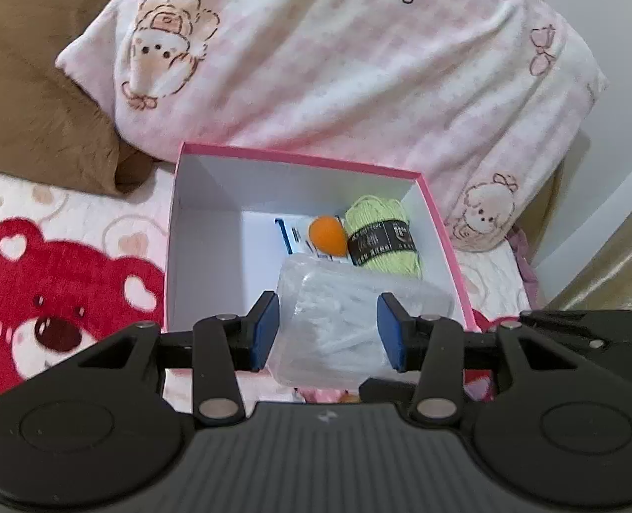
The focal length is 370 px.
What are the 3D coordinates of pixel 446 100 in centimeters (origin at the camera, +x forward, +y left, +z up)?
(39.3, -15.5, 18.3)

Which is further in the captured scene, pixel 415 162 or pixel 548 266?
pixel 548 266

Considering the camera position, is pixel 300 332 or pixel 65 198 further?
pixel 65 198

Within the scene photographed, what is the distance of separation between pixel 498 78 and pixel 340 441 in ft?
1.48

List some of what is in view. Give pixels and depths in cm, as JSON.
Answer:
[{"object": "pink cartoon pillow", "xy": [347, 32], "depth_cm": 33.1}, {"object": "bear-print bedspread", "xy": [48, 305], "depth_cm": 30.9}, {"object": "pink gift box", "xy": [301, 161], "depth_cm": 38.8}]

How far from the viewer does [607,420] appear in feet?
0.16

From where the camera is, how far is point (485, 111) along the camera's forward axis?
397 millimetres

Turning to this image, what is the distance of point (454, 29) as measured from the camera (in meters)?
0.34

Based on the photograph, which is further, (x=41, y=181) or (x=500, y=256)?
(x=500, y=256)

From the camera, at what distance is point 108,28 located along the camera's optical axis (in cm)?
28.8

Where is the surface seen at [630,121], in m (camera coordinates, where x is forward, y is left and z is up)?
(0.574, -0.720, 0.289)

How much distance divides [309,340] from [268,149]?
26.4 cm

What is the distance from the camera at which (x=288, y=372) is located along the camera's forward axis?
0.15 meters

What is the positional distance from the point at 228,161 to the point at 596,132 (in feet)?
2.49

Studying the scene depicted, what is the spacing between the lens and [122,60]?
1.016 feet

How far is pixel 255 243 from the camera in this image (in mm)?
436

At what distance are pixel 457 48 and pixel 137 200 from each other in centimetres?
41.6

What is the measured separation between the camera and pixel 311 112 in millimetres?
388
